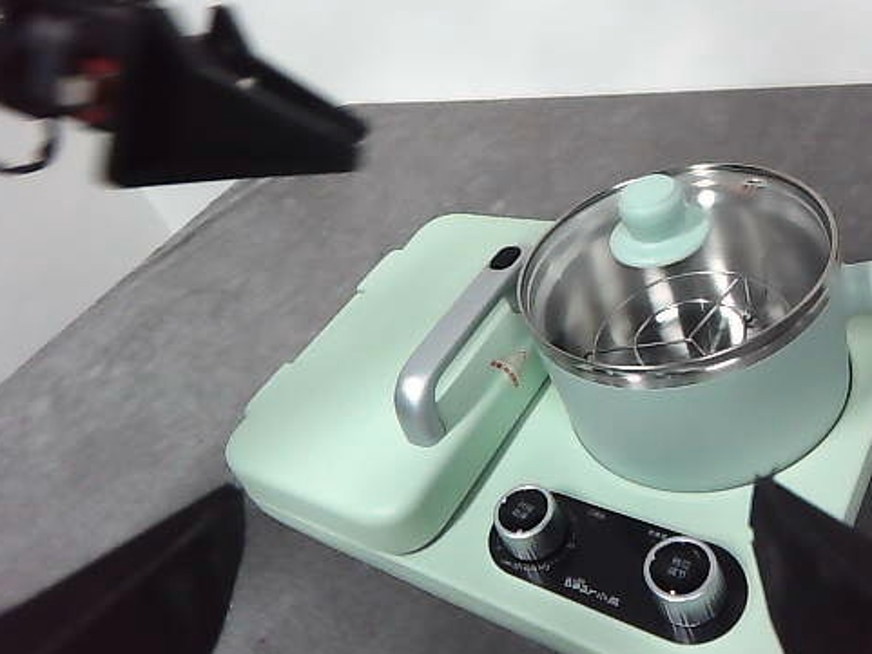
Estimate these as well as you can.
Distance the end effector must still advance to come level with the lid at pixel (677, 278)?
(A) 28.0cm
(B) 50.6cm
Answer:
A
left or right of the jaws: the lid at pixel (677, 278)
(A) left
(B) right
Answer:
B
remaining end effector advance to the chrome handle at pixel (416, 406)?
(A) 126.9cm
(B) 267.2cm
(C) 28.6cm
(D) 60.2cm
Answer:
C
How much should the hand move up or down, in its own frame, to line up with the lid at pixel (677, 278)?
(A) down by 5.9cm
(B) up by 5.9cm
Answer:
A
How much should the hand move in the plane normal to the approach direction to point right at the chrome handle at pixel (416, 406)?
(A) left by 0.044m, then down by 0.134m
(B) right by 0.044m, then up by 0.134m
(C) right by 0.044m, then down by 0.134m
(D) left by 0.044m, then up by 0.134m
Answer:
A
